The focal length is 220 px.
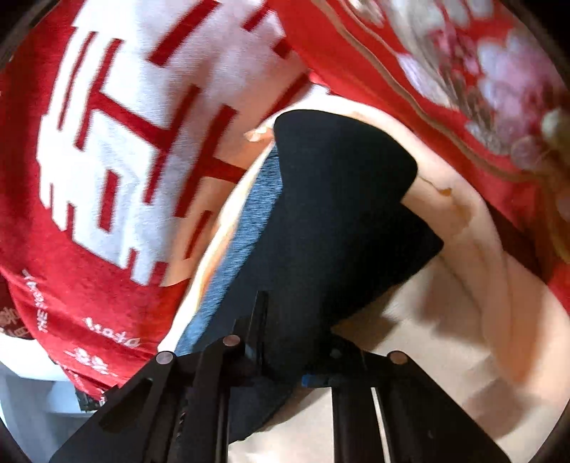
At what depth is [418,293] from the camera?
0.378ft

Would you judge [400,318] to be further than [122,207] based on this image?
No

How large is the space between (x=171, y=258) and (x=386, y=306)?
243 mm

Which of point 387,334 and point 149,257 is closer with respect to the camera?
point 387,334

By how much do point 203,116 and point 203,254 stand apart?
0.174 m

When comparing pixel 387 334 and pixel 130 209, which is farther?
pixel 130 209

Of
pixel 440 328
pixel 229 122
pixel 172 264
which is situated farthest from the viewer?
pixel 172 264

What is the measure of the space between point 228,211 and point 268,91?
129 mm

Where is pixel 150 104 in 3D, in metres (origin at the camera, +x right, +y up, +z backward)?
(-0.109, 0.115, -0.131)

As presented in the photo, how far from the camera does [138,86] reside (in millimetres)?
115

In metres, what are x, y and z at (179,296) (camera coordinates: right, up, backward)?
(-0.158, -0.085, -0.308)

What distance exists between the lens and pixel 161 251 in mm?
237

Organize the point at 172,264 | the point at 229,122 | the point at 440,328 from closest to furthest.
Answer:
the point at 440,328 → the point at 229,122 → the point at 172,264

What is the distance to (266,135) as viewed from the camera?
194 mm

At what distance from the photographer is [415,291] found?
0.117m

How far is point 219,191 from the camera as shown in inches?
8.95

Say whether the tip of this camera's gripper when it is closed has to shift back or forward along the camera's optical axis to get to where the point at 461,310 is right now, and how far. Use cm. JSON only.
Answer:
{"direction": "back", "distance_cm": 3.6}

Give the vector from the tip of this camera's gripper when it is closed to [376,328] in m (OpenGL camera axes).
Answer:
(0.063, -0.022, -0.001)

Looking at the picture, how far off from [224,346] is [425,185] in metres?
0.135

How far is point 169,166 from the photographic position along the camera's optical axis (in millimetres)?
179

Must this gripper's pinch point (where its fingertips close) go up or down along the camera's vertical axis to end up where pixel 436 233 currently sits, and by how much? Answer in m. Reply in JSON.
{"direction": "up", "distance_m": 0.042}

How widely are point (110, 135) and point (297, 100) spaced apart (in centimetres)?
18.5

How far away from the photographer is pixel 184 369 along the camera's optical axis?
67 mm

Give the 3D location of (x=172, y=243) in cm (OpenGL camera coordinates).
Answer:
(-12.8, -0.1, -23.8)

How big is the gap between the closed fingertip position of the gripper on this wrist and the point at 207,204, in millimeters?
152

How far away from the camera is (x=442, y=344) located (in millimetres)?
97

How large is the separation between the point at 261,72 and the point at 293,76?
0.115 feet
